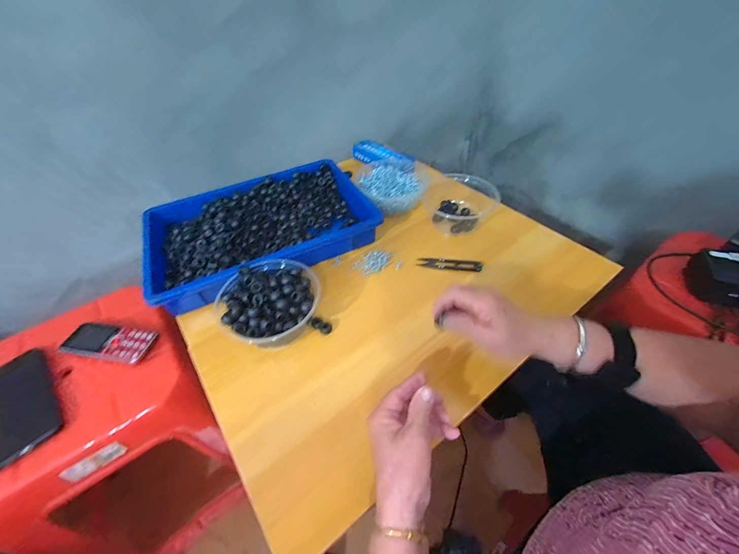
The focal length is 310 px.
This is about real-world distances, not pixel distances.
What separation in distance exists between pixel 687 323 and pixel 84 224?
3.266 feet

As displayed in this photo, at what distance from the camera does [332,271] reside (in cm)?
52.9

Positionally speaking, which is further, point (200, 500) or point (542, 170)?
point (542, 170)

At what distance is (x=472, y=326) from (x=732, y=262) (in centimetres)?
52.5

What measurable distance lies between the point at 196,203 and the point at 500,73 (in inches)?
32.47

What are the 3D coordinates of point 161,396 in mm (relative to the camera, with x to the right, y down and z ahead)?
(-291, 167, 438)

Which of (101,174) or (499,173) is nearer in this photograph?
(101,174)

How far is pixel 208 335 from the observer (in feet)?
1.48

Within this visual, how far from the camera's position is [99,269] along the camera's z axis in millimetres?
580

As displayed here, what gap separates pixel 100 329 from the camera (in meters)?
0.49

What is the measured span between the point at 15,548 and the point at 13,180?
501 mm

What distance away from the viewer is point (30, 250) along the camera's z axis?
1.701 feet

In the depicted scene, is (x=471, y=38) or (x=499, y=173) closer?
(x=471, y=38)

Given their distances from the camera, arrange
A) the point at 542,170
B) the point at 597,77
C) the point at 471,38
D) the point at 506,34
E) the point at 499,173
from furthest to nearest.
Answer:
the point at 499,173
the point at 542,170
the point at 471,38
the point at 506,34
the point at 597,77

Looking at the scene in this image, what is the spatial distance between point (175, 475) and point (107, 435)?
13.94 inches

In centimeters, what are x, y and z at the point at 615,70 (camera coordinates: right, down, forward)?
(45.6, -38.2, 58.2)

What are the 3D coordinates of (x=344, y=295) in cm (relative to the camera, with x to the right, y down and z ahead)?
(-3.8, 2.8, 48.7)

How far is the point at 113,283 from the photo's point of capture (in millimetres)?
602

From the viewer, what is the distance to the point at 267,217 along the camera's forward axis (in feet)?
1.90

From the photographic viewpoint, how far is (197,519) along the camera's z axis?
2.209ft

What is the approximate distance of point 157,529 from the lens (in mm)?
664

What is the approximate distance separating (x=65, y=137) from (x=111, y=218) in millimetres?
138

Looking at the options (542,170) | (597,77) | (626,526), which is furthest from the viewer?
(542,170)
